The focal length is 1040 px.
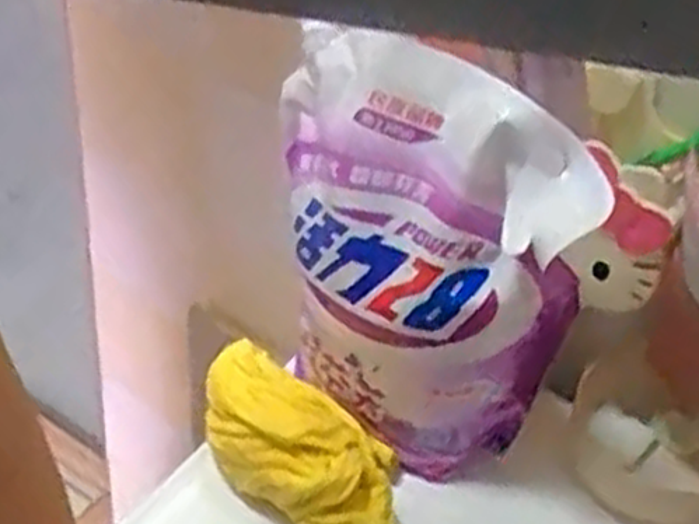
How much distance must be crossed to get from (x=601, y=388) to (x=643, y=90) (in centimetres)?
22.2

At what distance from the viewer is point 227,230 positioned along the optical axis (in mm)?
900

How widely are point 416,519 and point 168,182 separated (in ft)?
1.35

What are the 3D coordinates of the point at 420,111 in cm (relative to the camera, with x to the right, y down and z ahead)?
(3.7, -7.9, 54.9)

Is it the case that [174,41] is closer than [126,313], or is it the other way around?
[174,41]

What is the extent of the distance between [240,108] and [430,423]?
32.0cm

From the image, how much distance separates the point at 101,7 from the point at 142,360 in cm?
35.0

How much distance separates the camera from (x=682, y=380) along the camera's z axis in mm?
648

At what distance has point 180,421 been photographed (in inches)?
40.97

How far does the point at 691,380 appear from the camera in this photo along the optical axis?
0.64 m

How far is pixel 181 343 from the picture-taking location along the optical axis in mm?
1003

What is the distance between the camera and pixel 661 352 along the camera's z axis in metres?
0.65

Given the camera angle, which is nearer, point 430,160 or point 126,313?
point 430,160

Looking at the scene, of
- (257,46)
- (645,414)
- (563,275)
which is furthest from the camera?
(257,46)

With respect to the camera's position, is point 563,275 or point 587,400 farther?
point 587,400

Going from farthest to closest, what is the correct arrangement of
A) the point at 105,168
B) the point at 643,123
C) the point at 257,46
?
the point at 105,168 → the point at 257,46 → the point at 643,123

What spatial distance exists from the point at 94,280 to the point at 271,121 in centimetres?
32.9

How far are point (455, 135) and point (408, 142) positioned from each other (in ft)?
0.09

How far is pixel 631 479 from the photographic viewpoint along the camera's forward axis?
2.141 feet

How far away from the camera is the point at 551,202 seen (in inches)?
20.42

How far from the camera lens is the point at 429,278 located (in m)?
0.57

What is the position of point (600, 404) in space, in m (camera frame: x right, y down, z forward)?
(0.172, 0.098, 0.729)

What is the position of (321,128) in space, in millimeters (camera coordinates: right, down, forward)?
(-16, -77, 597)
